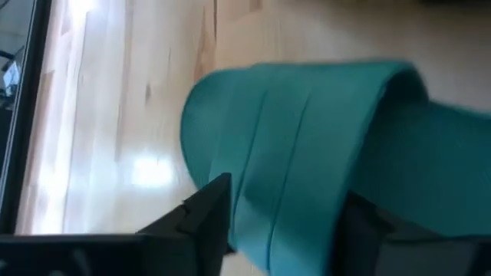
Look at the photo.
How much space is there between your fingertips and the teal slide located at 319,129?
Around 35 millimetres.

